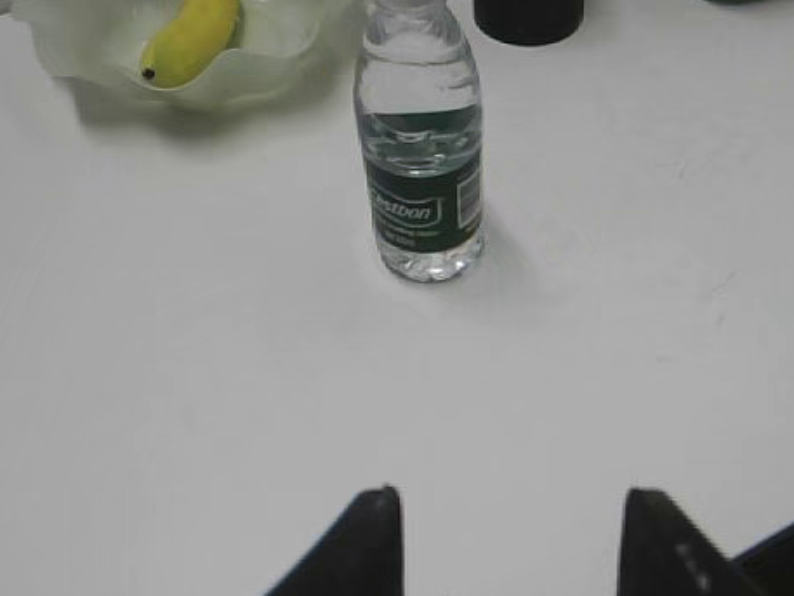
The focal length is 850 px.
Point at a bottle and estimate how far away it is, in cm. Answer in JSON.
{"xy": [417, 99], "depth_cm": 35.3}
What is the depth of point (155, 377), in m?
0.415
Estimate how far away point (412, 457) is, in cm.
38.8
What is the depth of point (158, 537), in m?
0.365
